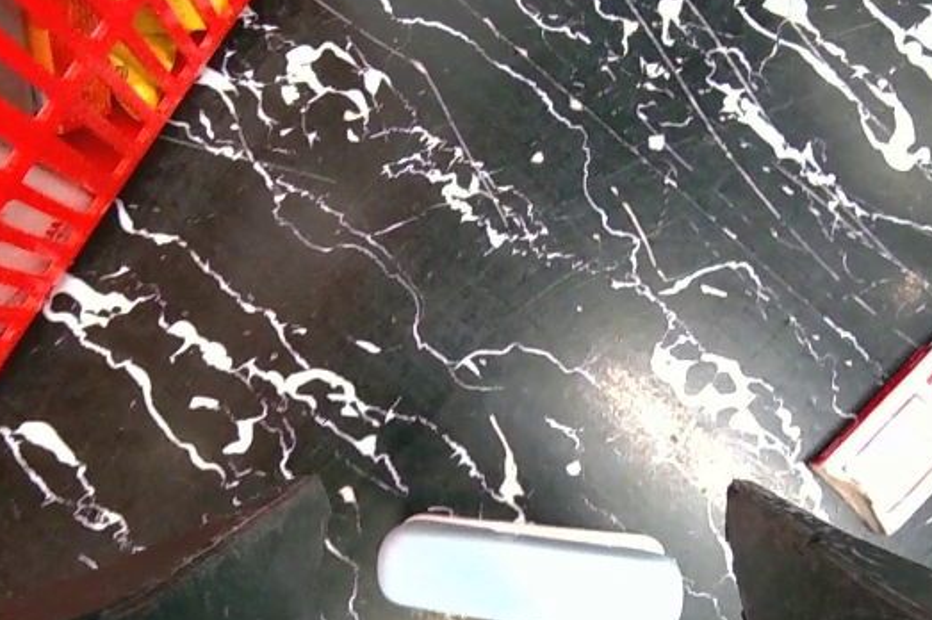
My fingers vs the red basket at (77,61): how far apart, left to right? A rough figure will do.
Left: 5 in.

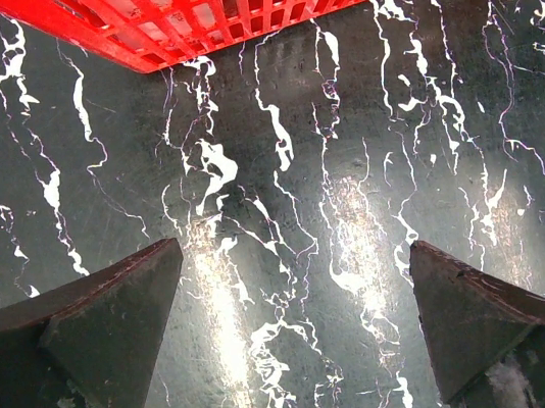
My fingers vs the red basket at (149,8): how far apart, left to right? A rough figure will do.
Left: 3 in.

